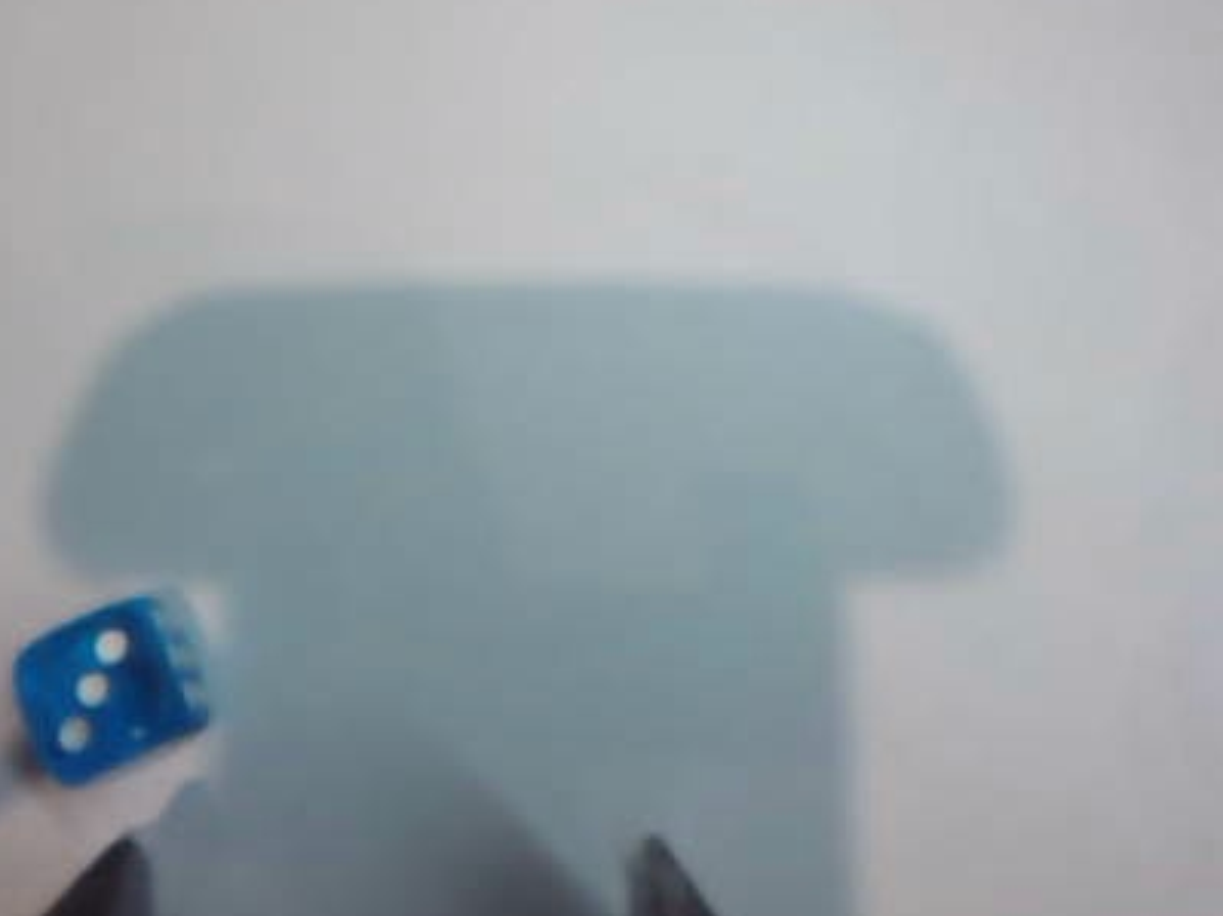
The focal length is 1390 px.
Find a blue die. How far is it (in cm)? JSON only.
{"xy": [111, 684], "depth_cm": 11.0}
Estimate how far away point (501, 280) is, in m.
0.131
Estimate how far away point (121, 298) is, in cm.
13.1
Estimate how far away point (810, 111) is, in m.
0.136
